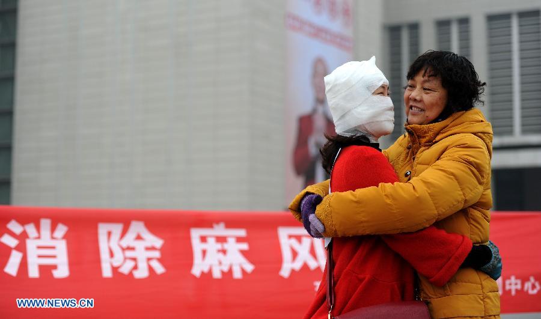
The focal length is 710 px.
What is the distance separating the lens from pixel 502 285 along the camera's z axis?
6633mm

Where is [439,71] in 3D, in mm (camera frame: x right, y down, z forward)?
(624, -324, 2637)

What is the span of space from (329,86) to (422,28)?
26430 mm

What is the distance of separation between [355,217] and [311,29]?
67.3 ft

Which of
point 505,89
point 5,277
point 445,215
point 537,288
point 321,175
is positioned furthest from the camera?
point 505,89

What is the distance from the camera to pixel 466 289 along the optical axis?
8.10ft

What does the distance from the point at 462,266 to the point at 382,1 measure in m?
27.3

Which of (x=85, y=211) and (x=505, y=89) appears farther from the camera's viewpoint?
(x=505, y=89)

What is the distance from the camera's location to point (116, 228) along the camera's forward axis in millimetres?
6086

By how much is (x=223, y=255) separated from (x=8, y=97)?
807 inches

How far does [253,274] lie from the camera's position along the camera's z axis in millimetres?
6203

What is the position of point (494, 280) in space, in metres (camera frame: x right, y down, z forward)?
(0.80, 0.43, 2.56)

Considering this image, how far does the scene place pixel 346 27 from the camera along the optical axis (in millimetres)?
24344

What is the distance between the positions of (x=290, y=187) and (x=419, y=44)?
10140 mm

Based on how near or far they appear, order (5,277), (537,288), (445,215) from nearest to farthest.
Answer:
(445,215) < (5,277) < (537,288)

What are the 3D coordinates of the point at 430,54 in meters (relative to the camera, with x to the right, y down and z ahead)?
(0.61, -0.40, 2.71)

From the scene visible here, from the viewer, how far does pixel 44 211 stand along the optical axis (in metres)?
5.93

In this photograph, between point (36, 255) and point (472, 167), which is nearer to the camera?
point (472, 167)

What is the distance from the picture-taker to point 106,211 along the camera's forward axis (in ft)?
20.0

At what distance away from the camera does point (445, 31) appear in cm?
2783

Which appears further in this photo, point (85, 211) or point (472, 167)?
point (85, 211)

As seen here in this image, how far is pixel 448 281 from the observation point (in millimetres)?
2482

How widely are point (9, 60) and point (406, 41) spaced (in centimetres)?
1493
